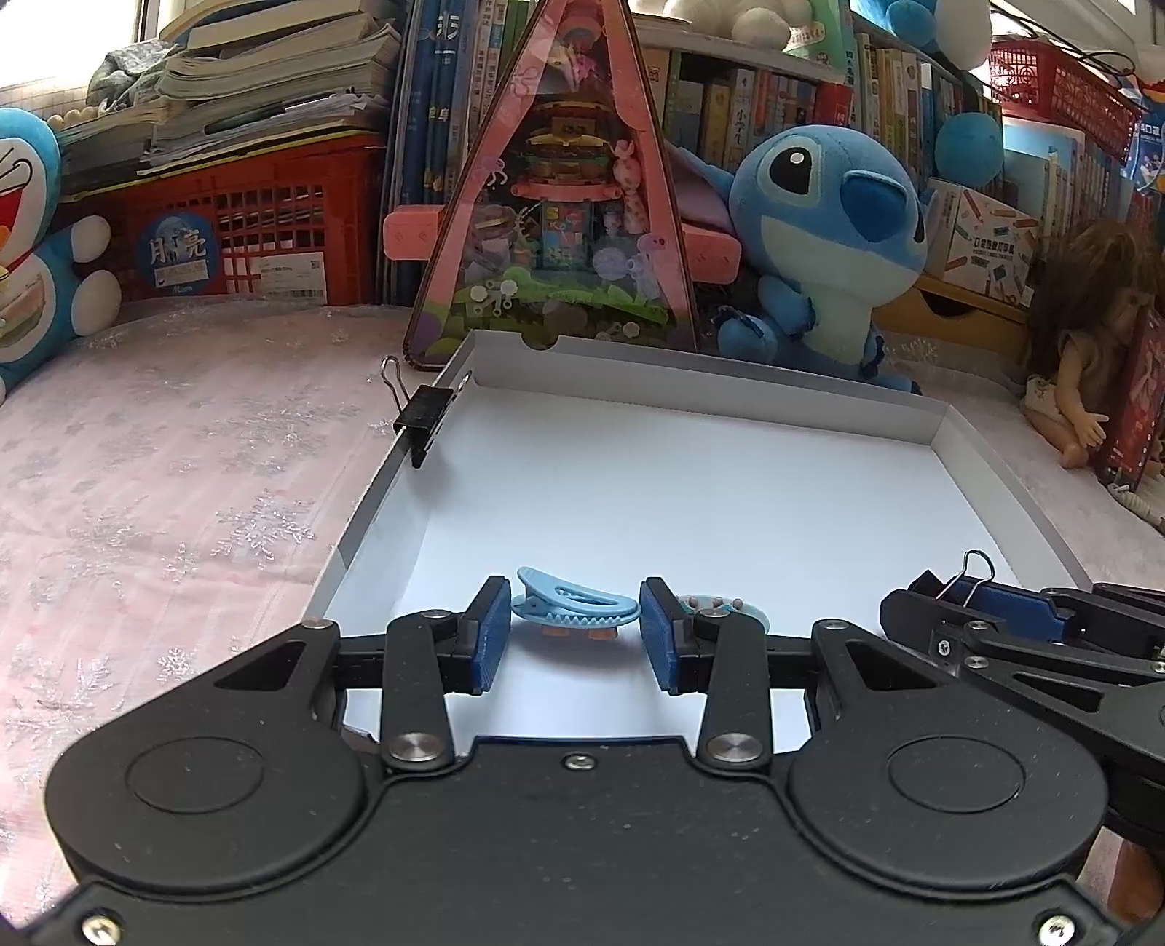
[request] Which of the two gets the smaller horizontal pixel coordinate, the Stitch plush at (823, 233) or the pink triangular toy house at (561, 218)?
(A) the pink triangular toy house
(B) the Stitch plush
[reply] A
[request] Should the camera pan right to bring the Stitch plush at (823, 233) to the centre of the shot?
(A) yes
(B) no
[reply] A
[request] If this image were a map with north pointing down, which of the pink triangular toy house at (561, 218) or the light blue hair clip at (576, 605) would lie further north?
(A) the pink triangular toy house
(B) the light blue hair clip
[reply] B
